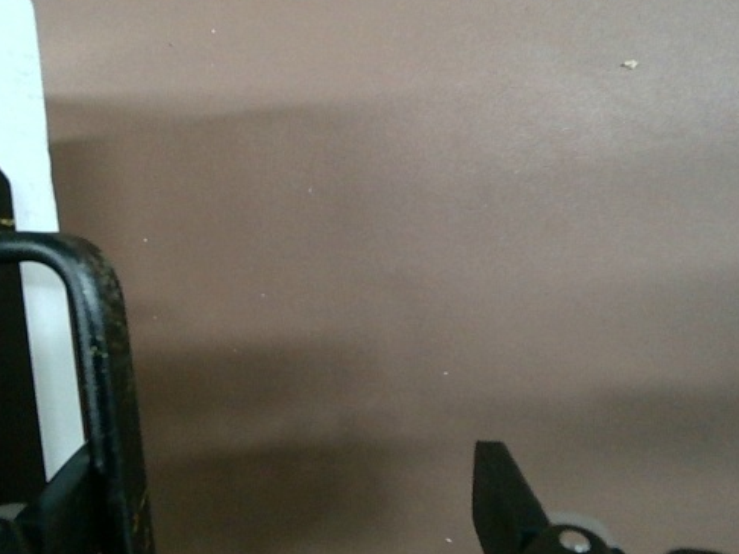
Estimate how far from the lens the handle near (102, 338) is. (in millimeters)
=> ~130 millimeters
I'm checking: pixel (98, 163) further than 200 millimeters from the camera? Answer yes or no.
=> Yes
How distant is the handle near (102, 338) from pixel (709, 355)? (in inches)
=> ~10.3 inches
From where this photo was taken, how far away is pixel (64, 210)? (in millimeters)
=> ~290 millimeters
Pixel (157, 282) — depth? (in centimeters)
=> ~28.9 centimeters
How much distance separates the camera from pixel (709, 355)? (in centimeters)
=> ~27.7 centimeters
